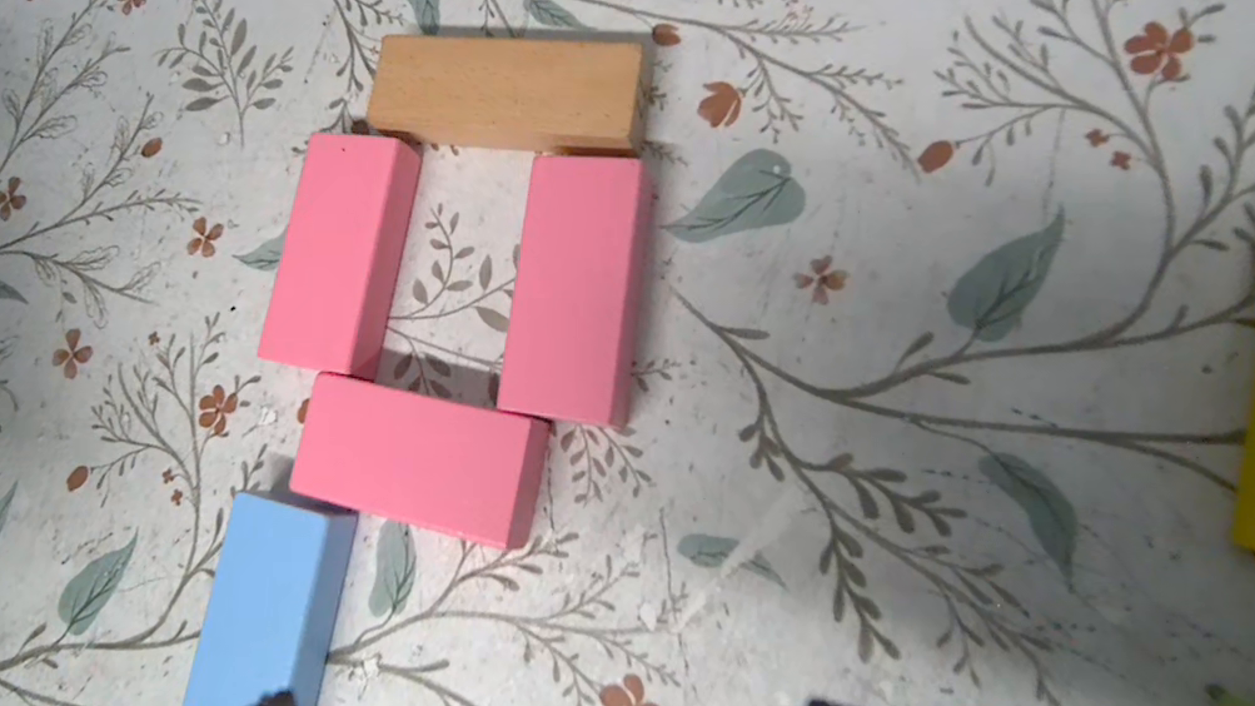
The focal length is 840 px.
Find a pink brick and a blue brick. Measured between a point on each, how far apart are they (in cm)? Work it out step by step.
Pink brick: pixel (431, 462), depth: about 20.3 cm
Blue brick: pixel (272, 597), depth: about 20.7 cm
Offset across the image: about 5.1 cm
Depth offset = 20.7 - 20.3 = 0.4 cm
Total distance = sqrt(offset across the image^2 + depth offset^2) = sqrt(5.1^2 + 0.4^2) = 5.1 cm
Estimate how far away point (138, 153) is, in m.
0.272
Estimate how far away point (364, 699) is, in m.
0.209
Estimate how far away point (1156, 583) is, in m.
0.166
